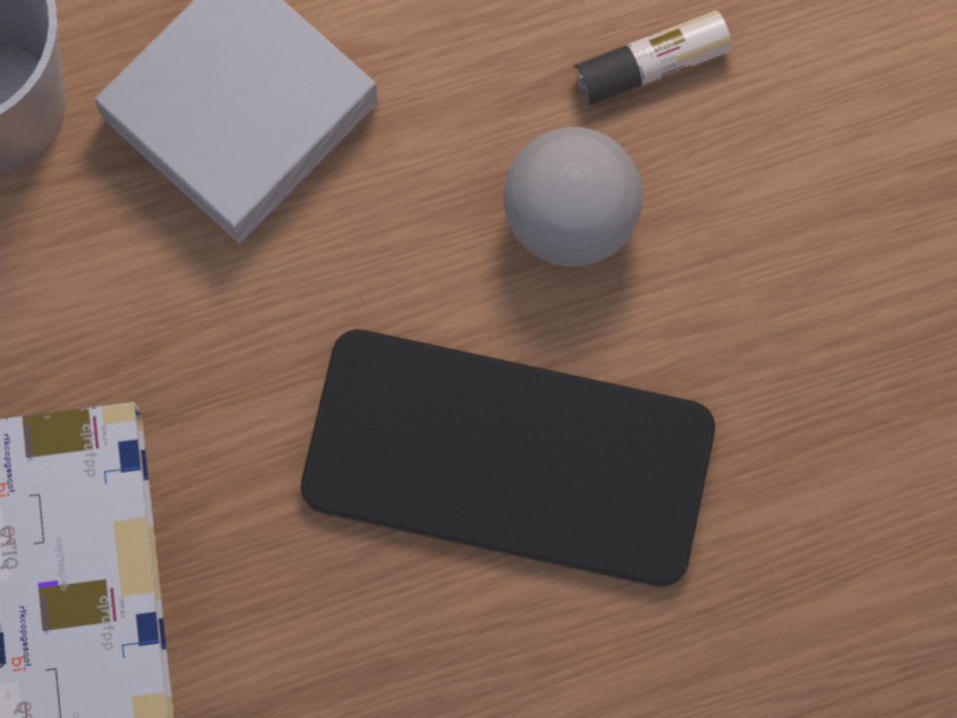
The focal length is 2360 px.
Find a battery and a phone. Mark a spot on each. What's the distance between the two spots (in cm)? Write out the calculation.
Battery: pixel (652, 58), depth ≈ 98.3 cm
Phone: pixel (508, 458), depth ≈ 95.6 cm
Gap across the image ≈ 17.6 cm
Depth gap = 98.3 - 95.6 = 2.7 cm
Straight-line distance = √(gap across the image² + depth gap²) = √(17.6² + 2.7²) = 17.8 cm
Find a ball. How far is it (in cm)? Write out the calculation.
Location: (573, 196)
Opposite edges: (503, 196), (642, 196)
Span in the image = 642 - 503 = 139 px
Real span ≈ 5.6 cm
Depth = focal length × real span / span in the image = 2360 × 5.6 / 139 = 95.1 cm
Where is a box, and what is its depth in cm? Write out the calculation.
Location: (237, 106)
Opposite edges: (163, 174), (310, 25)
Span in the image = √((310 - 163)² + (174 - 25)²) = 209 px
Real span ≈ 8.6 cm
Depth = focal length × real span / span in the image = 2360 × 8.6 / 209 = 97.1 cm
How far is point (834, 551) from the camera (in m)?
0.957
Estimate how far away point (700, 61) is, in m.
0.991
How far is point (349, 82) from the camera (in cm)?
96.9
